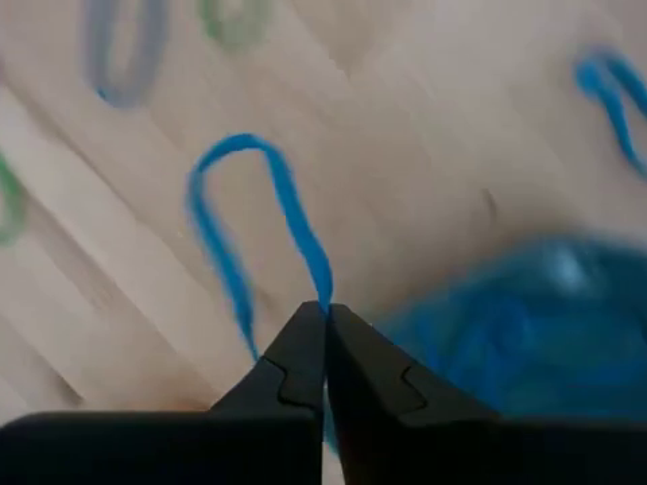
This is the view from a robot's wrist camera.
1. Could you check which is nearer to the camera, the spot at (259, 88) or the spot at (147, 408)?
The spot at (259, 88)
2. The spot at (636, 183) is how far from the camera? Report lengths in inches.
Around 8.1 in
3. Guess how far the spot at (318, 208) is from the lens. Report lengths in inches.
Around 9.1 in
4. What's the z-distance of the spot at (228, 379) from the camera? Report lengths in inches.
Around 10.7 in
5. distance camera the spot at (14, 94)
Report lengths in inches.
Around 9.4 in
